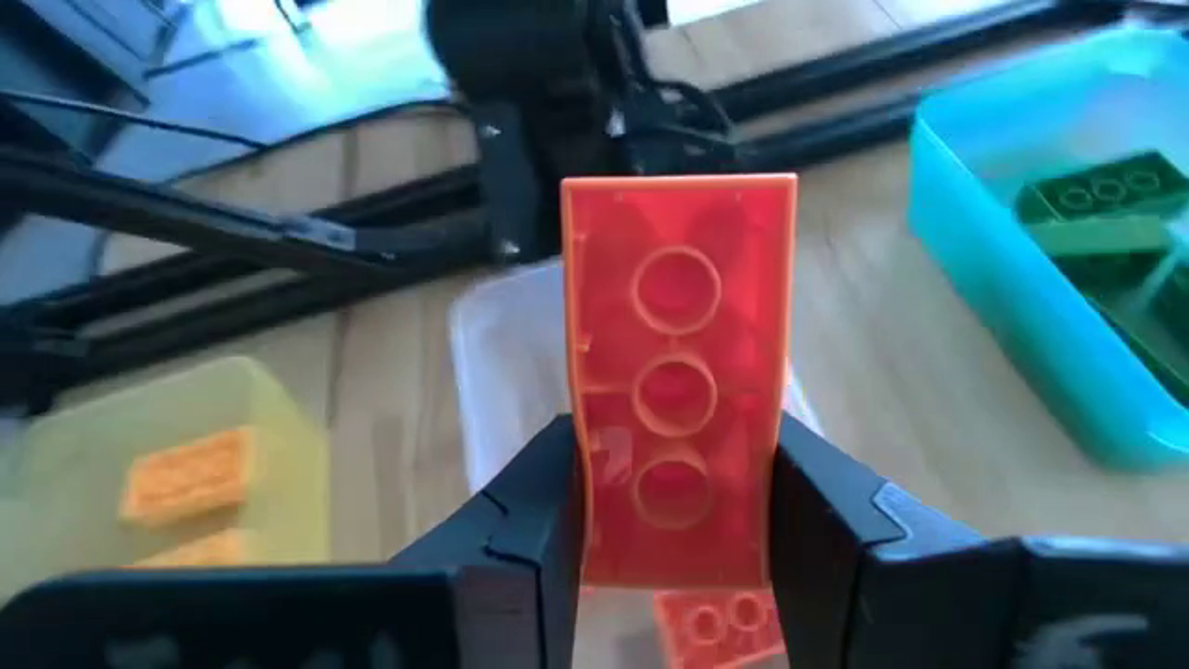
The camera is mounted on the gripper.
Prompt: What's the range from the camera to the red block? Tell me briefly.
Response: Close to 8.4 cm.

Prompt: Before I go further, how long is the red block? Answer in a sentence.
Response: My estimate is 6.0 cm.

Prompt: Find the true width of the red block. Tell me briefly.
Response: Somewhere near 3.1 cm.

